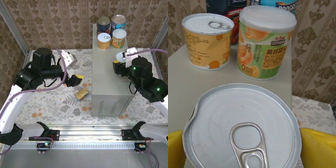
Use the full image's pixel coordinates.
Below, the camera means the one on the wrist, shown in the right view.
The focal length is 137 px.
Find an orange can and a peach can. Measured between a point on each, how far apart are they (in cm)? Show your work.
Orange can: at (208, 42), depth ≈ 18.5 cm
Peach can: at (265, 45), depth ≈ 17.3 cm
Offset across the image ≈ 7.5 cm
Depth offset = 18.5 − 17.3 = 1.2 cm
Distance = √(offset across the image² + depth offset²) = √(7.5² + 1.2²) = 7.6 cm
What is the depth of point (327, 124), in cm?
58.6
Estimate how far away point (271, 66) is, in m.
0.198
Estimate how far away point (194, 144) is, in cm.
7.6
